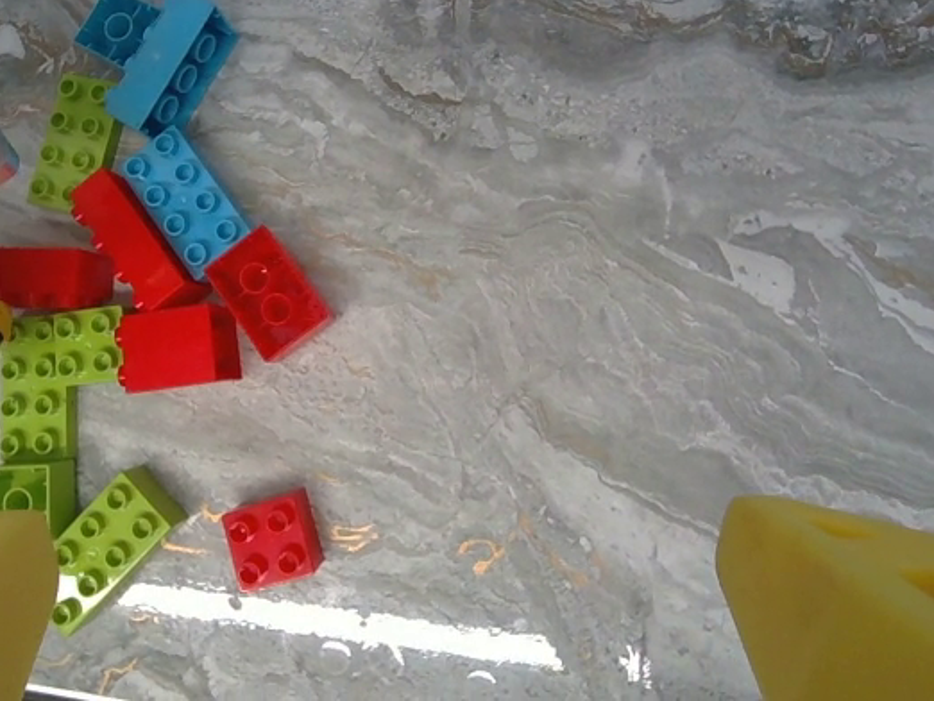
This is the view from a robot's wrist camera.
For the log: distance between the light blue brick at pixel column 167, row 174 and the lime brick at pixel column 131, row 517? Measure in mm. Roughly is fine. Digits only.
144
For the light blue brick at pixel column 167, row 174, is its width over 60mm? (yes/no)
No.
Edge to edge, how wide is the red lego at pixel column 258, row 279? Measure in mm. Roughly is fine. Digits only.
33
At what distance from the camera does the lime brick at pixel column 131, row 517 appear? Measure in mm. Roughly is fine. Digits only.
284
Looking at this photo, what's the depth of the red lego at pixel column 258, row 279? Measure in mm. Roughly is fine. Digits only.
290
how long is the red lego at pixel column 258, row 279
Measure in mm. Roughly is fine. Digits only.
48
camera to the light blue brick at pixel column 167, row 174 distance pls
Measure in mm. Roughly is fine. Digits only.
302
